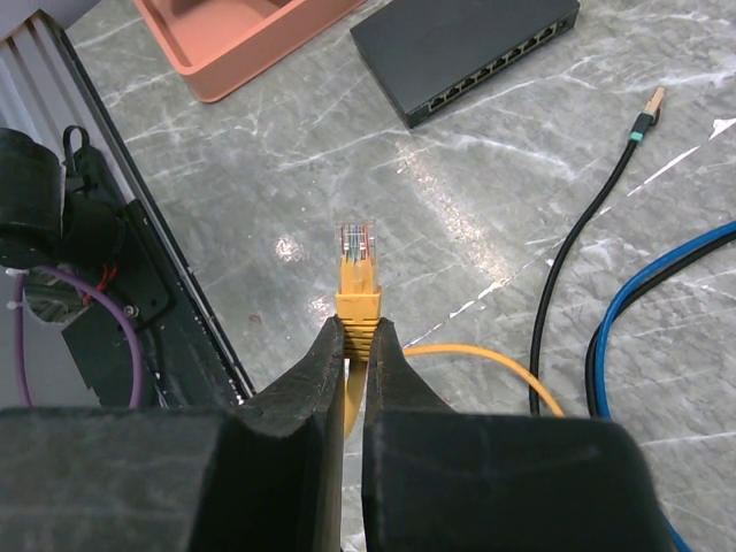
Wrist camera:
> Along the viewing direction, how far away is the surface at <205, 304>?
0.402m
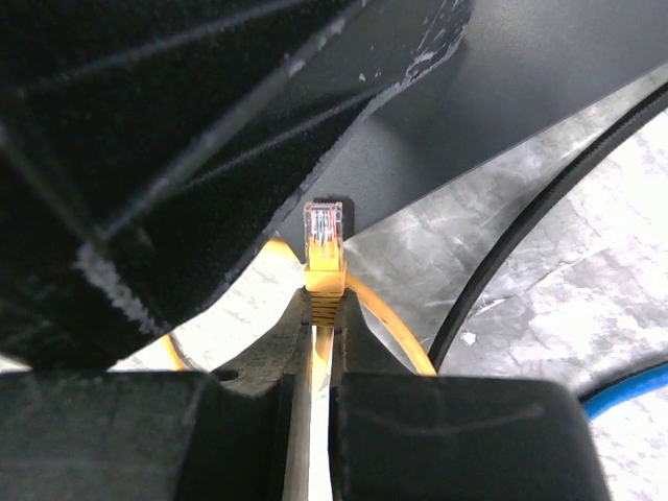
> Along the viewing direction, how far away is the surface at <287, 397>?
0.060m
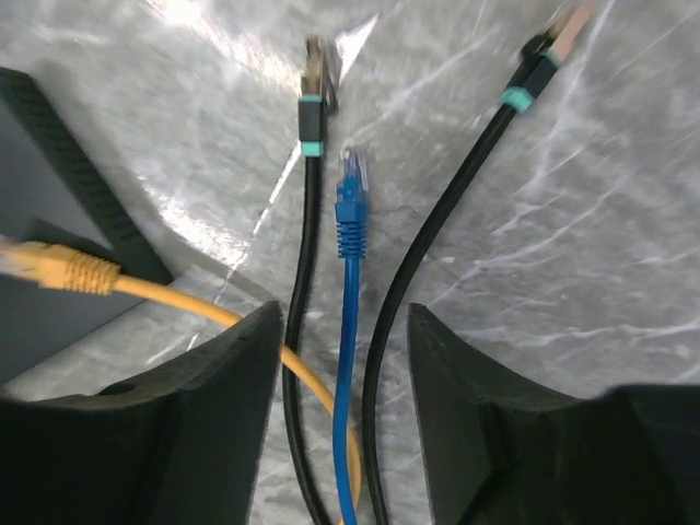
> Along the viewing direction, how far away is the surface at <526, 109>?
0.172m
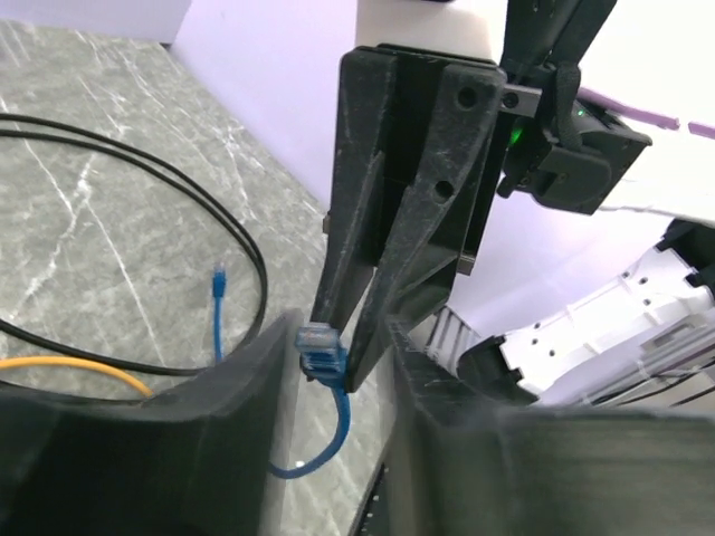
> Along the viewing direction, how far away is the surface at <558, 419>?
0.033m
